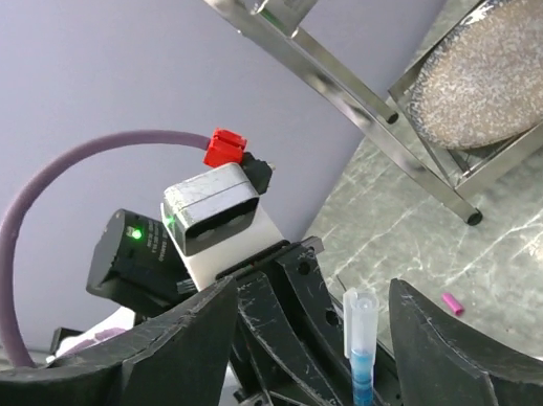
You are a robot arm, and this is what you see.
### If this shot were printed on clear film and looked at from the front, would the pink translucent tube at pixel (449,298) appear on the left or right of the blue pen at pixel (361,303)?
right

### Which way would a fan aimed from the pink translucent tube at pixel (449,298) at the blue pen at pixel (361,303) push the air, right or left as seen by the camera?
left

### Would the pink translucent tube at pixel (449,298) need a longer hook than the blue pen at pixel (361,303) to pull it in to the camera?
yes

